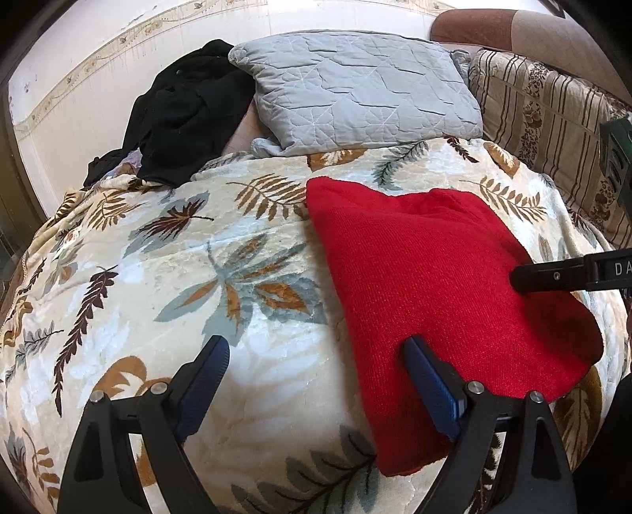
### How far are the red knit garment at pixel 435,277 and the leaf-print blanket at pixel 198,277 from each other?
8.6 inches.

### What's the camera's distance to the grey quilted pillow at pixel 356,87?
14.7 inches.

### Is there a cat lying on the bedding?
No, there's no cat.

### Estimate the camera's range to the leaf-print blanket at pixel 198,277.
9.2 inches.

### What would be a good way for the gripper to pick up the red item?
Pinch a fold or edge and lift gently.

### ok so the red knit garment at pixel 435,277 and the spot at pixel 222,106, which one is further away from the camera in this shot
The spot at pixel 222,106.

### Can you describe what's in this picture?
A gripper reaches toward a folded red cloth item on a bed or couch covered in leaf-print fabric, with a grey quilted pillow, a striped cushion and a heap of black fabric behind it.

